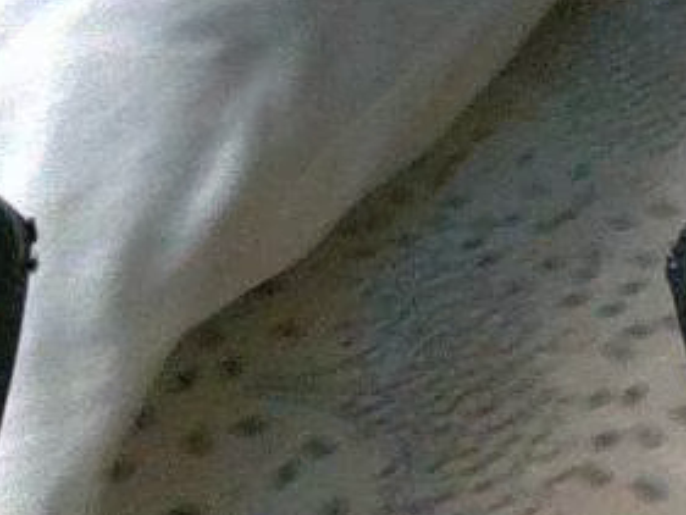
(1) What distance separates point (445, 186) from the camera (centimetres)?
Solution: 34.3 cm.
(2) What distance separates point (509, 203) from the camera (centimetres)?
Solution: 34.4 cm.
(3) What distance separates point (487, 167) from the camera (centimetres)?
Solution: 35.2 cm.
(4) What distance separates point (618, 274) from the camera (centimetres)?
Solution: 33.7 cm.
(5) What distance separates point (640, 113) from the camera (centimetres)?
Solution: 38.5 cm.
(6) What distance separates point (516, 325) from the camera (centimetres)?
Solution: 31.7 cm.
